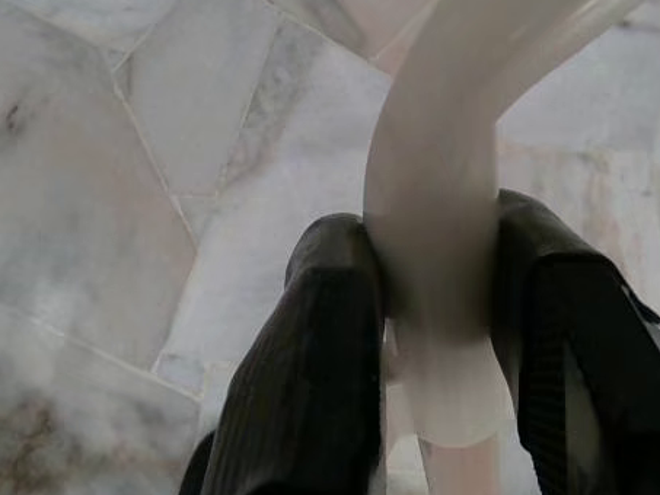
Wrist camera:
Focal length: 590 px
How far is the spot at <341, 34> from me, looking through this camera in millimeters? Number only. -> 765
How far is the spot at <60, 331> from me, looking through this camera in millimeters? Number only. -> 671
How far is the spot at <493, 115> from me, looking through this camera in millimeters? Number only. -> 76
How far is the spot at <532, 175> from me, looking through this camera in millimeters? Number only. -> 789
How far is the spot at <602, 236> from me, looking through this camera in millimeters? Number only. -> 788
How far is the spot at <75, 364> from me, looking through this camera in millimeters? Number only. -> 670
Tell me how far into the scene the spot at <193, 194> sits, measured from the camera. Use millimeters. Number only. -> 705
